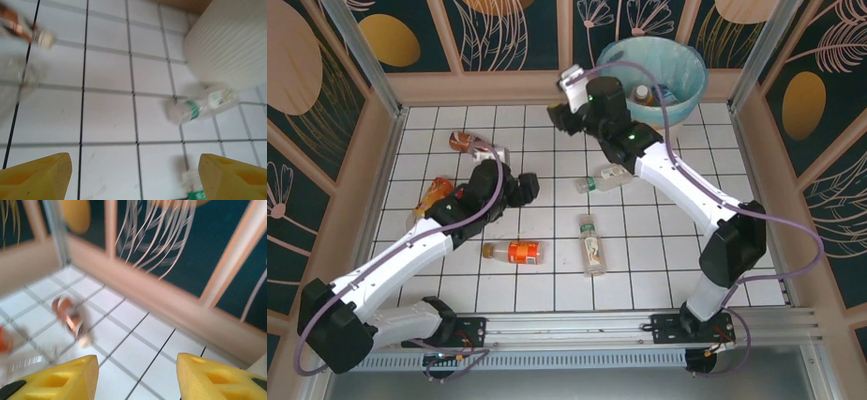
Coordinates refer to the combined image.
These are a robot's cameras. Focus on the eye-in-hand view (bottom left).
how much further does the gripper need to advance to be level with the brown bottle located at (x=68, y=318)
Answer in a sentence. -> The gripper's remaining advance to be level with the brown bottle located at (x=68, y=318) is 31.1 cm.
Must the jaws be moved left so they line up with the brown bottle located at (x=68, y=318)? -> Yes.
